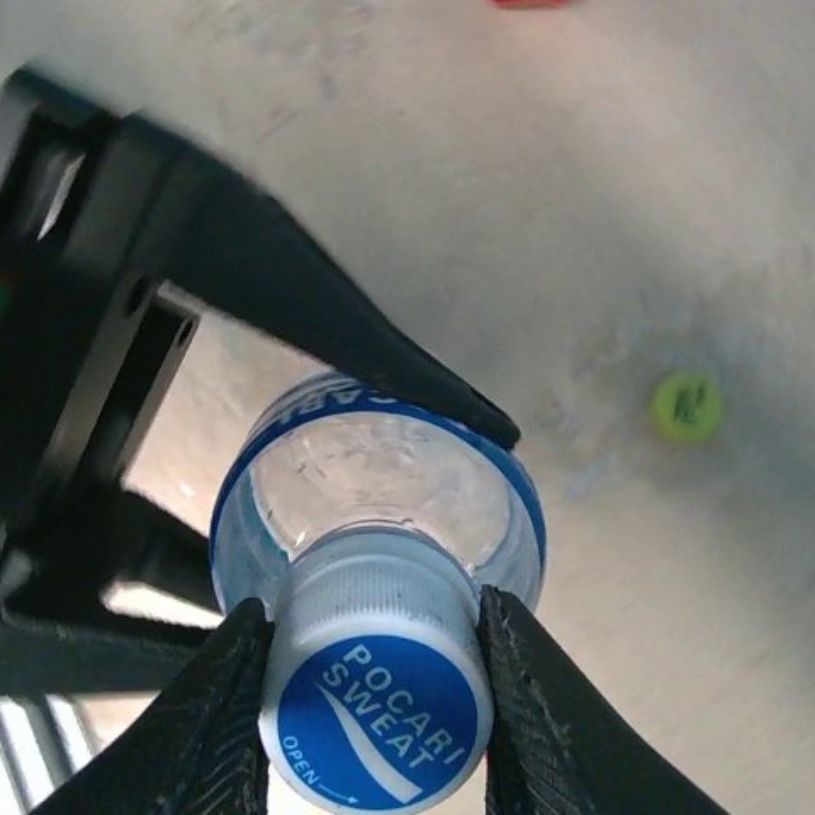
> Along the approach axis only, how far from the fingertips to the green cap? Round it.
approximately 20 cm
> In the photo, does the green cap appear to the left of the hand?
no
